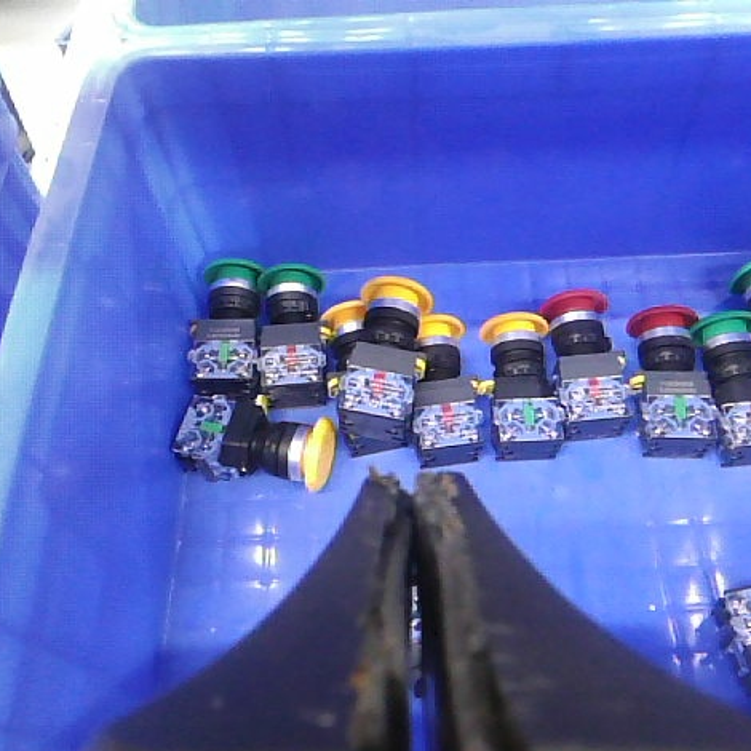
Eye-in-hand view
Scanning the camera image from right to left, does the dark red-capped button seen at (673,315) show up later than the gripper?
no
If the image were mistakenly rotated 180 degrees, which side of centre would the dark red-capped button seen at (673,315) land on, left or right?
left
